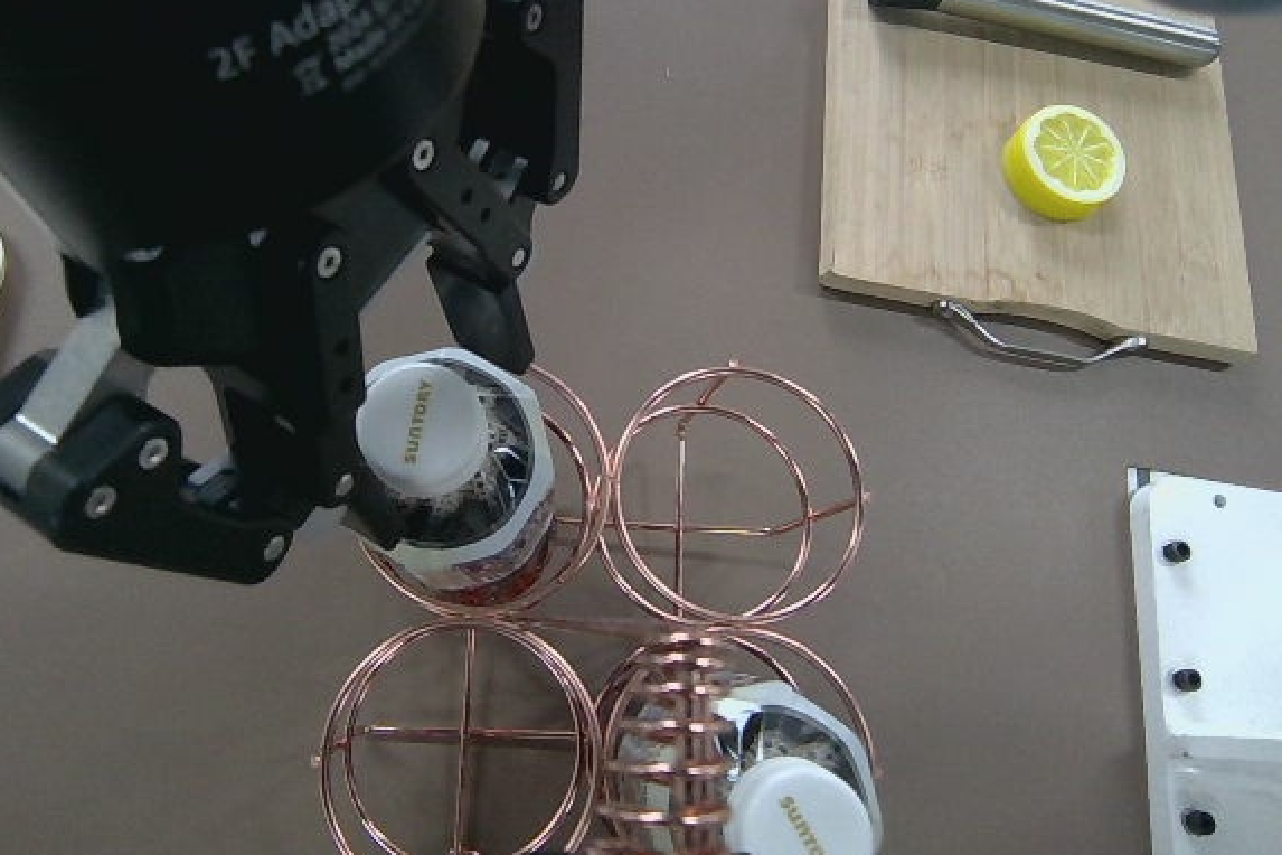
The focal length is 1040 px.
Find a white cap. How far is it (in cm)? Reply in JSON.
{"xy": [423, 435], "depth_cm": 27.9}
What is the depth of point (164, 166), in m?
0.143
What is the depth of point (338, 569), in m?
0.448
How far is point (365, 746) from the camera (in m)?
0.426
